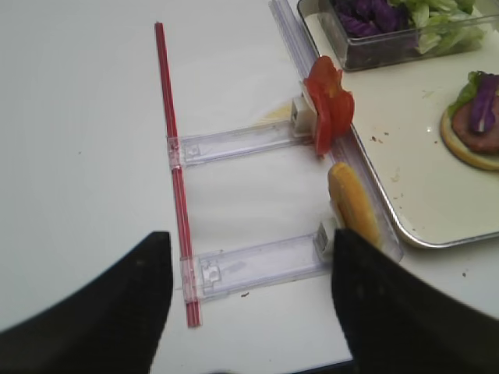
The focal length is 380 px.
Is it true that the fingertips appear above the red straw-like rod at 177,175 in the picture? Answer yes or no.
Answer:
no
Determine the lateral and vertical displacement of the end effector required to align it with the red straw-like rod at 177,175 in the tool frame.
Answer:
2.9 inches left, then 3.1 inches down
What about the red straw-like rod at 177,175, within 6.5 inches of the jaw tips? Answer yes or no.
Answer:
no
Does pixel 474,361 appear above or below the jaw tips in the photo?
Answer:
below
